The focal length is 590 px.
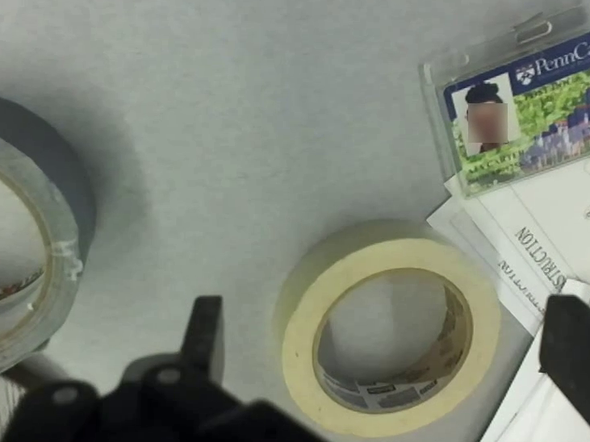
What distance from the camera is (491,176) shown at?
0.934ft

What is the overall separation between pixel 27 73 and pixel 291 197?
0.12 m

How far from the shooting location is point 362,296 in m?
0.30

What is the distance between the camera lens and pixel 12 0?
223 mm

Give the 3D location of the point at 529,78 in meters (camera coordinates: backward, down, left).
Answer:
(-0.265, -0.062, -0.102)

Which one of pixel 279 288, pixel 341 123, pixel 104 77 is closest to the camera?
pixel 104 77

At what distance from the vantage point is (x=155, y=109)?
24.8cm

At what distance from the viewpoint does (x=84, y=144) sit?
9.72 inches

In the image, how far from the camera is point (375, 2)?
251 mm

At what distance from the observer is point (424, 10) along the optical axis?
0.840ft

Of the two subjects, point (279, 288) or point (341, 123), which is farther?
point (279, 288)

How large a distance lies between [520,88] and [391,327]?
0.13 metres

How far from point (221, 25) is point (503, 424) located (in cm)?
27.7

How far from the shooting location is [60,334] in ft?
0.90

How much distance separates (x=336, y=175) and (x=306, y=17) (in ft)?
0.23

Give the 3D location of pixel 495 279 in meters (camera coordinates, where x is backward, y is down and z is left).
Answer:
(-0.316, 0.031, -0.105)

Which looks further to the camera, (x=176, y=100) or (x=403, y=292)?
(x=403, y=292)

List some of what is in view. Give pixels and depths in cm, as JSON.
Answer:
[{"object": "table", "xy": [231, 102], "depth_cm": 25.4}]
